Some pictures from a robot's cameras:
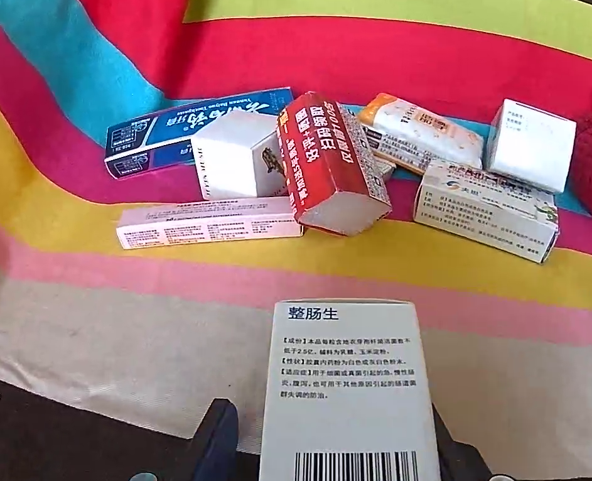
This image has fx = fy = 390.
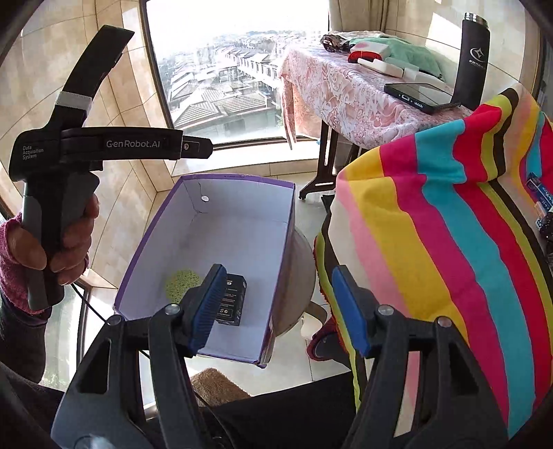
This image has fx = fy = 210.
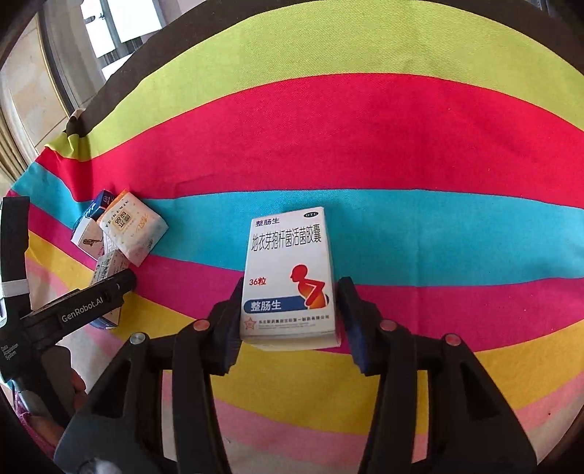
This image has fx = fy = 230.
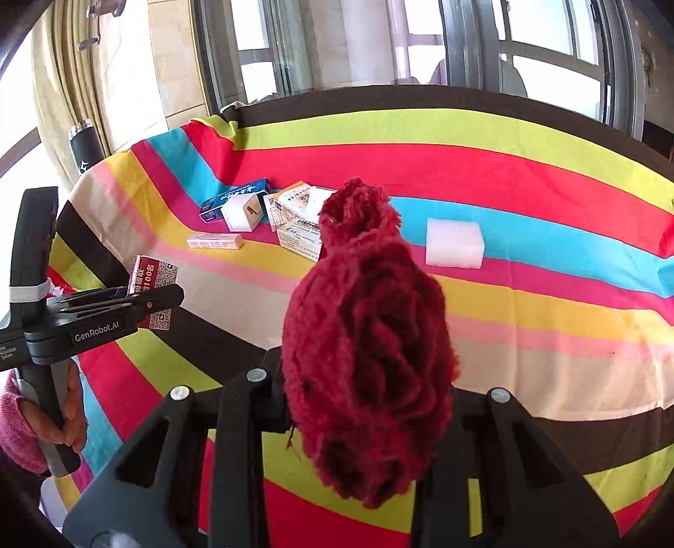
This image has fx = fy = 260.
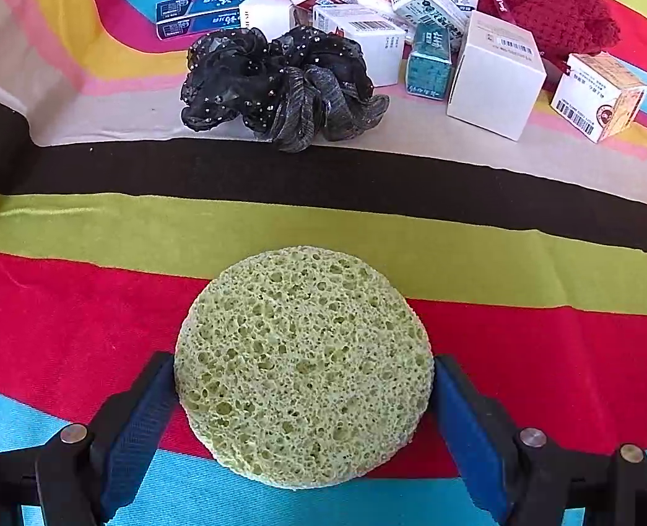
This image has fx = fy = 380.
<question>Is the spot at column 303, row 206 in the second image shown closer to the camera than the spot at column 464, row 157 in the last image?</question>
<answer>no</answer>
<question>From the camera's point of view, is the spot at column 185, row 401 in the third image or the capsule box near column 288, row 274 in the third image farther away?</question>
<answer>the capsule box near column 288, row 274 in the third image</answer>
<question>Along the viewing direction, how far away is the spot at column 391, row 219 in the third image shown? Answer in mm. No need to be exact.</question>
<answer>125 millimeters</answer>
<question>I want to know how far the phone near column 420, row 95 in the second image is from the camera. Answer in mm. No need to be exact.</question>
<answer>190 millimeters</answer>
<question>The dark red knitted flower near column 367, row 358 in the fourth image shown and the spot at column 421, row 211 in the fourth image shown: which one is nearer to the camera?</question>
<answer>the dark red knitted flower near column 367, row 358 in the fourth image shown</answer>
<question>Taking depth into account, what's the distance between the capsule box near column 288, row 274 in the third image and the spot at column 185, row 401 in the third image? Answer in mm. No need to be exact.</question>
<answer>73 millimeters</answer>
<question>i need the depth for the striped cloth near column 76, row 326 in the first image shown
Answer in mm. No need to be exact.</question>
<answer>157 millimeters</answer>
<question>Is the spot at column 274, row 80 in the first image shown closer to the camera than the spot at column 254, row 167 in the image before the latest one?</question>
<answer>yes</answer>
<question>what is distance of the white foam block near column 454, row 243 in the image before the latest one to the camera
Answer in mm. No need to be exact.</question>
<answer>235 millimeters</answer>
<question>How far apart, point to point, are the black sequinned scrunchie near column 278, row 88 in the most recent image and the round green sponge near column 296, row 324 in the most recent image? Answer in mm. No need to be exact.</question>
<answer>119 millimeters</answer>
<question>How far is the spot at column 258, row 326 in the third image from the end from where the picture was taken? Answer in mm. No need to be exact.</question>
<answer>92 millimeters</answer>
